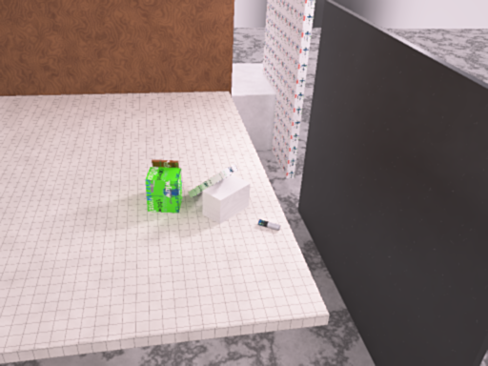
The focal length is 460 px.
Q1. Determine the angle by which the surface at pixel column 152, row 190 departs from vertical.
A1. About 0 degrees.

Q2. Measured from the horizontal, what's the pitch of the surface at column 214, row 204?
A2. About 90 degrees.

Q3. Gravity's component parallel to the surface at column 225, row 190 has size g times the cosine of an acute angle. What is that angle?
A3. About 89 degrees.

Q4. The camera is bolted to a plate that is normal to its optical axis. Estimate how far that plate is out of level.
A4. About 59 degrees.

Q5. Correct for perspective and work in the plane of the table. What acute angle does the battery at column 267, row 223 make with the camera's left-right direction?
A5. About 23 degrees.

